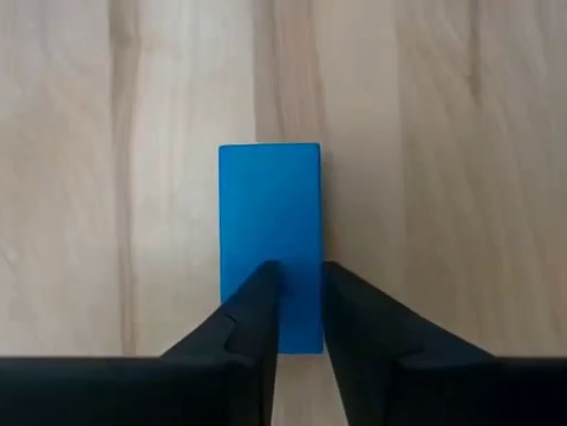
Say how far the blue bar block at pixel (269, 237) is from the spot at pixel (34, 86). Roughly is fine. 0.09 meters
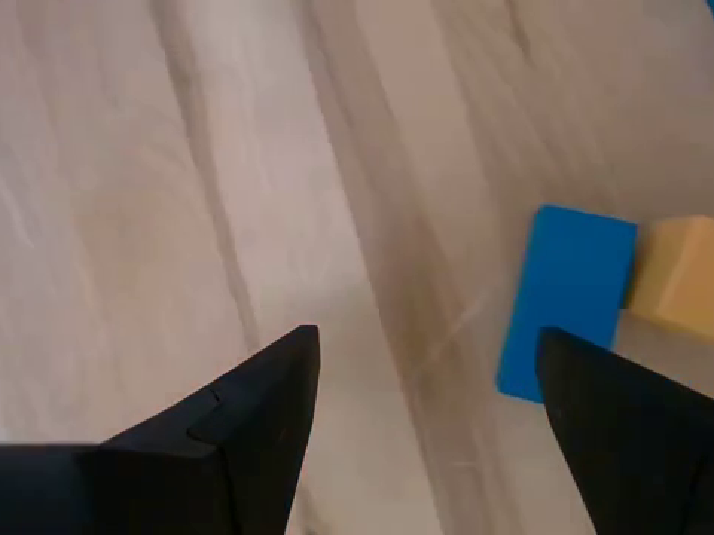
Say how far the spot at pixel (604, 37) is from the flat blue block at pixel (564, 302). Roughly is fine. 0.09 meters
